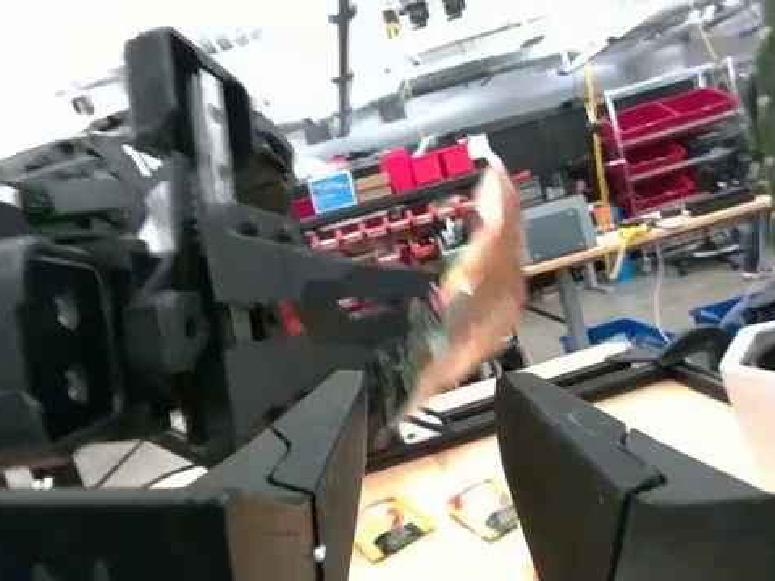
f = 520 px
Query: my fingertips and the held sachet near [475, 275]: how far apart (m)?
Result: 0.045 m
